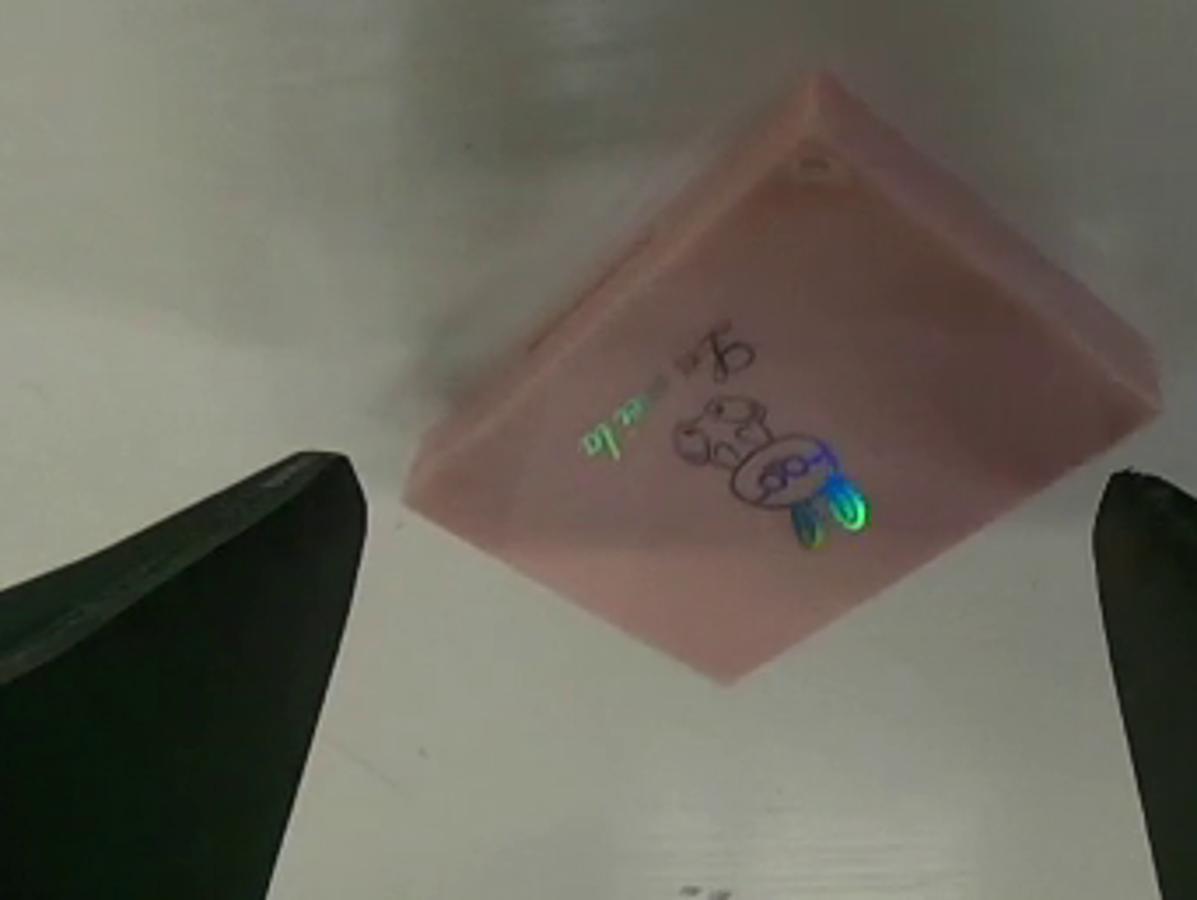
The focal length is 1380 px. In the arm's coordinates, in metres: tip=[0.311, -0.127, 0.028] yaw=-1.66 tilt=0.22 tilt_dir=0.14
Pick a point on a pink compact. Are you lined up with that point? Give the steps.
Pink compact: pixel (792, 414)
Going straight down, the gripper lands at: (723, 448)
Error right in the picture ≈ 0.008 m
Error up in the picture ≈ 0.005 m
Picture right, in the arm's axes = (cos(yaw), sin(yaw)) = (cos(-1.66), sin(-1.66)) = (-0.089, -0.996)
Picture up, in the arm's axes = (-sin(yaw), cos(yaw)) = (0.996, -0.089)
Move = error right * picture right + error up * picture up = 0.008 * (-0.089, -0.996) + 0.005 * (0.996, -0.089) = (0.004, -0.008) m
New position = tip + move = (0.311, -0.127) + (0.004, -0.008) = (0.315, -0.135) m
Distance to move = sqrt(0.004^2 + (-0.008)^2) = 0.009 m
Lined up (within 0.02 m)? 0.009 < 0.02, so yes
